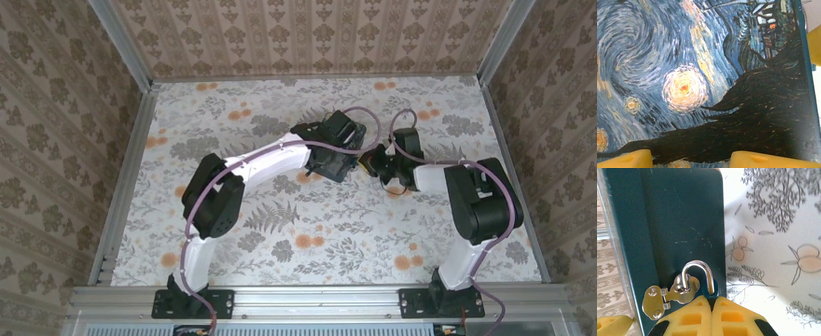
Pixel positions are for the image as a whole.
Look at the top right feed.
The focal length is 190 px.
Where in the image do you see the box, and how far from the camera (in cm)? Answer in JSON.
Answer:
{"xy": [685, 69], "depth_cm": 9.3}

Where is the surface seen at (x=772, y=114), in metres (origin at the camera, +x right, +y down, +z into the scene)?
(0.029, 0.014, 0.087)

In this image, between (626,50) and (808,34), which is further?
(808,34)

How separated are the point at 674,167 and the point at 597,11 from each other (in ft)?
0.30

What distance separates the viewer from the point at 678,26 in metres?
0.09

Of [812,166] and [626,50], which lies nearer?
[812,166]

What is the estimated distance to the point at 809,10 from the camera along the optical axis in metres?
0.16

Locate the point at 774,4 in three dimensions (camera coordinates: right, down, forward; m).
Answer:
(0.031, -0.038, 0.090)

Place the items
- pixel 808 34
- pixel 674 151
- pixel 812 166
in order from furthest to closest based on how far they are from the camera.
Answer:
pixel 808 34, pixel 674 151, pixel 812 166

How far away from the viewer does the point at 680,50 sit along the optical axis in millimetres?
93

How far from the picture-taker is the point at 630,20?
9.7cm

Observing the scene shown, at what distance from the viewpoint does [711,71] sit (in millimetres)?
91

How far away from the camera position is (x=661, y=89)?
0.306 feet

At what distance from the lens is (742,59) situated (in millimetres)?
90

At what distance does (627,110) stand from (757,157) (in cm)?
6.8

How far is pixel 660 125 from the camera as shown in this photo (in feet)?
0.30

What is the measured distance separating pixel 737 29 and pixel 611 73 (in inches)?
2.70

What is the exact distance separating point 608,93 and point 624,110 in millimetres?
13
